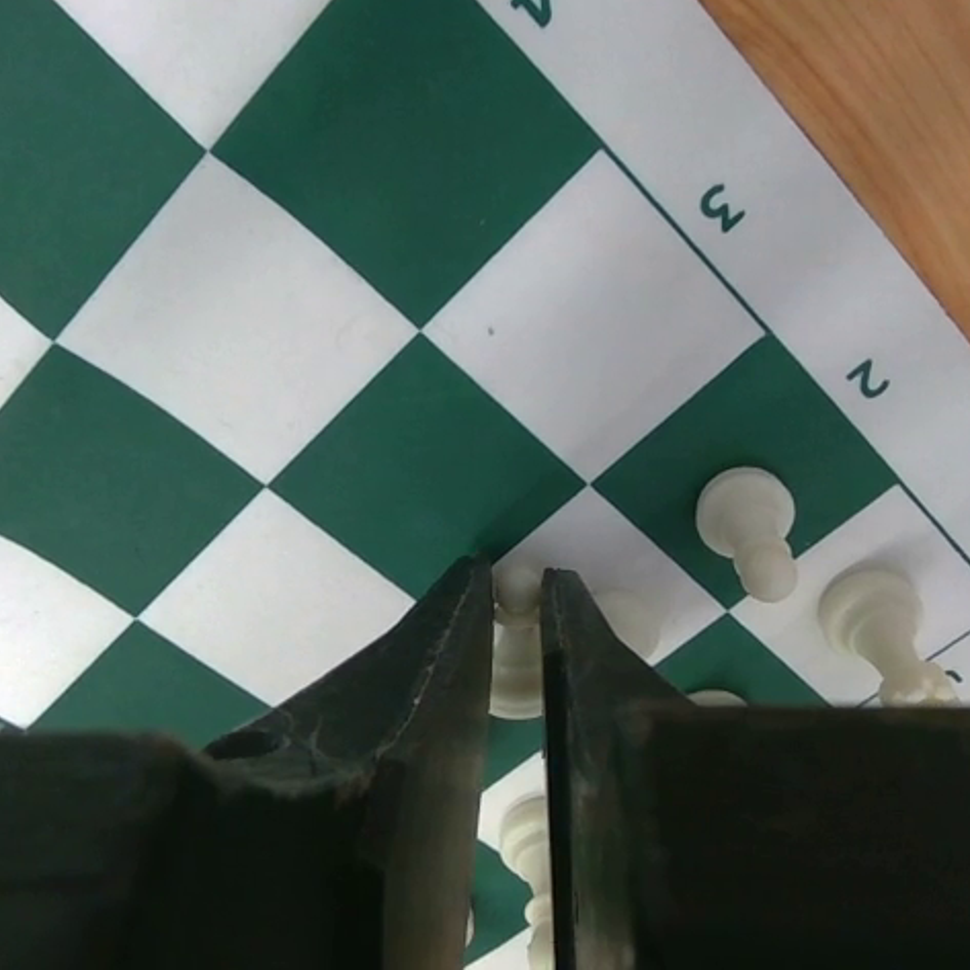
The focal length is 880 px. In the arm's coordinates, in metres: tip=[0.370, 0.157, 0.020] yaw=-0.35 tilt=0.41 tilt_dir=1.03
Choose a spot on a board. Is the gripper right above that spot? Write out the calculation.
Board: pixel (201, 355)
Where the gripper would land: (513, 569)
Offset right in the picture ≈ -0.045 m
Offset up in the picture ≈ 0.040 m
Picture right, in the arm's axes = (cos(yaw), sin(yaw)) = (cos(-0.35), sin(-0.35)) = (0.939, -0.343)
Picture up, in the arm's axes = (-sin(yaw), cos(yaw)) = (0.343, 0.939)
Move = offset right * picture right + offset up * picture up = -0.045 * (0.939, -0.343) + 0.040 * (0.343, 0.939) = (-0.029, 0.053) m
Target = tip + move = (0.370, 0.157) + (-0.029, 0.053) = (0.341, 0.210) m
Distance to move = sqrt((-0.029)^2 + 0.053^2) = 0.060 m
Lined up (within 0.02 m)? 0.060 >= 0.02, so no
